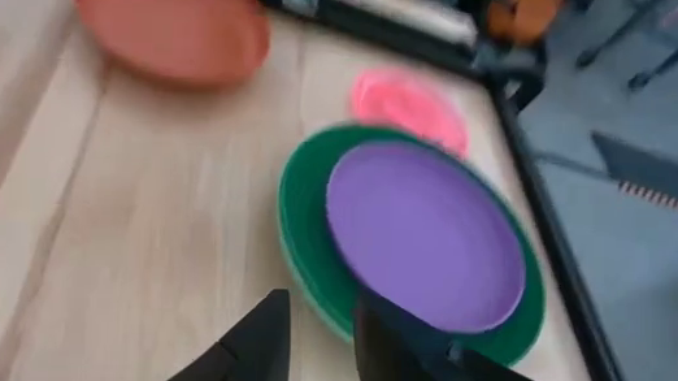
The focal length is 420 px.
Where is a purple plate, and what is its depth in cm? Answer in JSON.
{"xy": [420, 224], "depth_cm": 39.3}
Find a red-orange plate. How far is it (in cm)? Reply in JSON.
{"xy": [188, 39], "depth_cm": 45.0}
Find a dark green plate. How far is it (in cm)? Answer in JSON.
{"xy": [324, 277], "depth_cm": 30.7}
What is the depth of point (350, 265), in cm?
31.6
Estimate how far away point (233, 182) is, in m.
0.380
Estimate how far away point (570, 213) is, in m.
1.978
